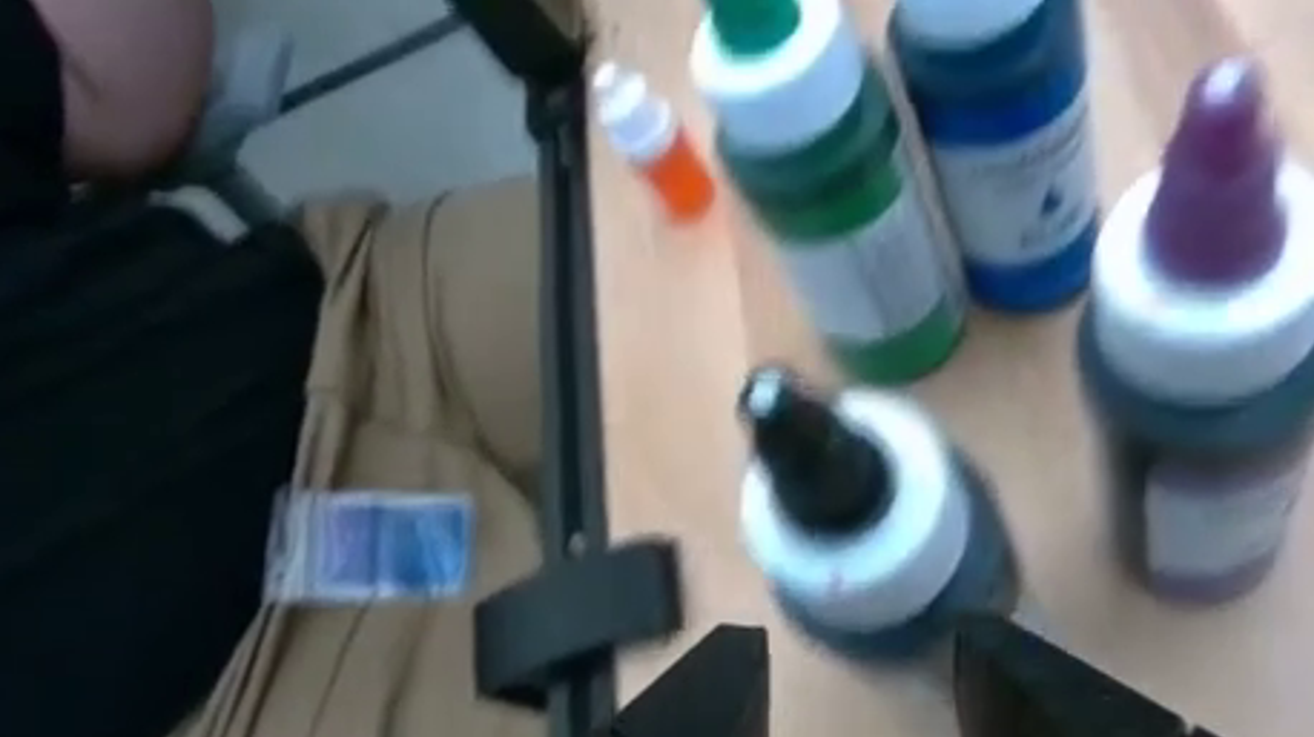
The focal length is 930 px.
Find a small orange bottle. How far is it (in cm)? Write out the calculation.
Position in the image: (638, 121)
Endpoints: (599, 67), (701, 213)
Apparent size = √((701 - 599)² + (213 - 67)²) = 178 px
Real size ≈ 5.0 cm
Distance from the camera = focal length × real size / apparent size = 930 × 5.0 / 178 = 26.1 cm
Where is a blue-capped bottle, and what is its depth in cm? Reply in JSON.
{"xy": [988, 38], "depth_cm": 15.8}
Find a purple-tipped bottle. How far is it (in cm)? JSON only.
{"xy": [1212, 339], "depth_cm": 10.9}
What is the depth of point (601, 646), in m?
0.226
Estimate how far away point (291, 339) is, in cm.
58.6
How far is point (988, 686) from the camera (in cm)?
9.1
